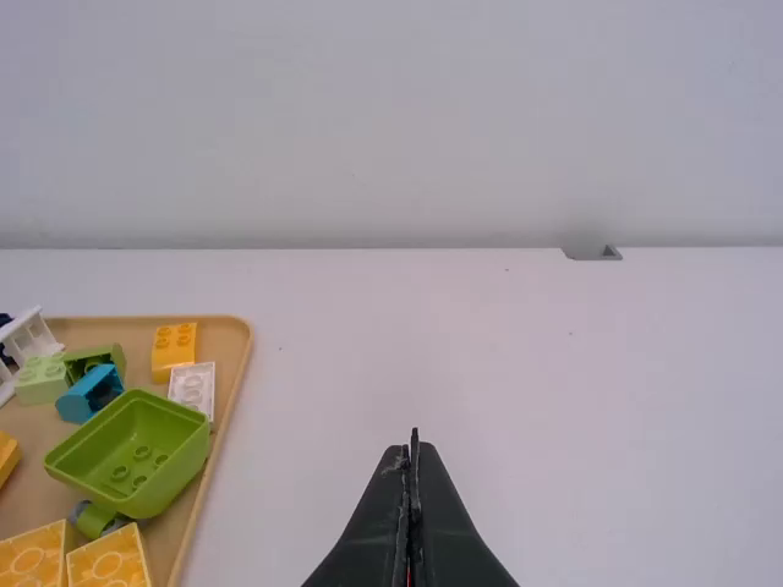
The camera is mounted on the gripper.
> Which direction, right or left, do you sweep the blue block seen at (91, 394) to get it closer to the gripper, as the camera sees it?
right
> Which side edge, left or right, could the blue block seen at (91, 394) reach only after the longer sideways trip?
right
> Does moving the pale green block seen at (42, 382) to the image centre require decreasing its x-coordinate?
no
